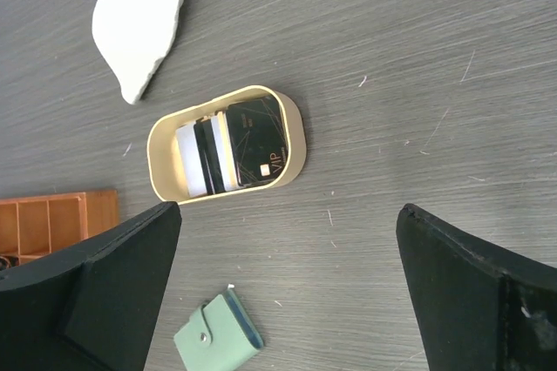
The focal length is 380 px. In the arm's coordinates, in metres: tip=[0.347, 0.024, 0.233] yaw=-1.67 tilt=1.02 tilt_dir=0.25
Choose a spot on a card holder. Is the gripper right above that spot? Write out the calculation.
Card holder: pixel (219, 340)
Where the gripper would land: (404, 198)
Offset right in the picture: about -0.204 m
Offset up in the picture: about -0.163 m
Picture right, in the arm's axes = (cos(yaw), sin(yaw)) = (cos(-1.67), sin(-1.67)) = (-0.099, -0.995)
Picture up, in the arm's axes = (-sin(yaw), cos(yaw)) = (0.995, -0.099)
Move = offset right * picture right + offset up * picture up = -0.204 * (-0.099, -0.995) + (-0.163) * (0.995, -0.099) = (-0.142, 0.219) m
New position = tip + move = (0.347, 0.024) + (-0.142, 0.219) = (0.205, 0.243) m
Distance to move = sqrt((-0.142)^2 + 0.219^2) = 0.261 m
Lined up (within 0.02 m)? 0.261 >= 0.02, so no
